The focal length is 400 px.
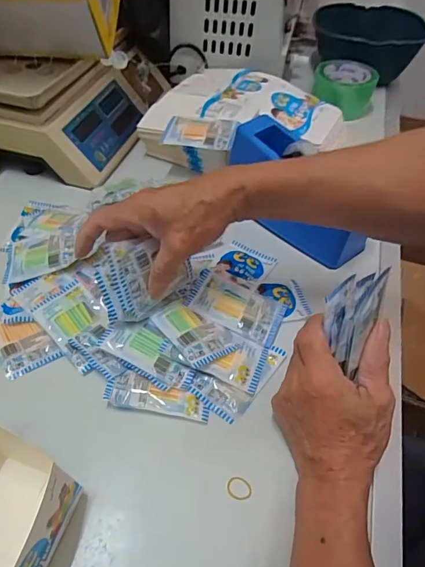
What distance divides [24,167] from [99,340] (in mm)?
370

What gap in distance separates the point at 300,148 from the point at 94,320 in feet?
1.071

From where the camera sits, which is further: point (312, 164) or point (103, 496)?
point (312, 164)

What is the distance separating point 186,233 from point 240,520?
248 millimetres

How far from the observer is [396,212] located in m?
0.358

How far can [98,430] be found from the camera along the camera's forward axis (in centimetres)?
34.3

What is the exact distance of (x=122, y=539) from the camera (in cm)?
27.8

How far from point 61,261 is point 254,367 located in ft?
0.808

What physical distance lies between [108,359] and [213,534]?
7.42 inches

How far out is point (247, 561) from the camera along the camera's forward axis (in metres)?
0.285

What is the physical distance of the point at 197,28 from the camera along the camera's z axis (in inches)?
34.53

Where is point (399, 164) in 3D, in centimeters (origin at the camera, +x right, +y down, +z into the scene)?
(14.0, -8.4, 35.2)

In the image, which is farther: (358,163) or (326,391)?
(358,163)

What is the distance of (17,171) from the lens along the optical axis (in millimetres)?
627

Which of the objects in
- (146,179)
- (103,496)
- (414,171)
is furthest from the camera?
(146,179)

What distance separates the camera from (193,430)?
1.154ft

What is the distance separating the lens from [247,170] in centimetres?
37.4

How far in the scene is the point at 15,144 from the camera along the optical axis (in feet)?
1.948

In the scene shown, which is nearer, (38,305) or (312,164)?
(312,164)

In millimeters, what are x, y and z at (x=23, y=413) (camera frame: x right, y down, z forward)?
(-186, 129, 356)

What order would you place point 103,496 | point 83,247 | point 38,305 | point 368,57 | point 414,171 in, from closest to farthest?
point 103,496 → point 414,171 → point 83,247 → point 38,305 → point 368,57

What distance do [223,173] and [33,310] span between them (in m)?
0.240

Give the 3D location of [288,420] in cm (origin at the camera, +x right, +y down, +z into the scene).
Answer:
(6.2, 11.8, 32.8)
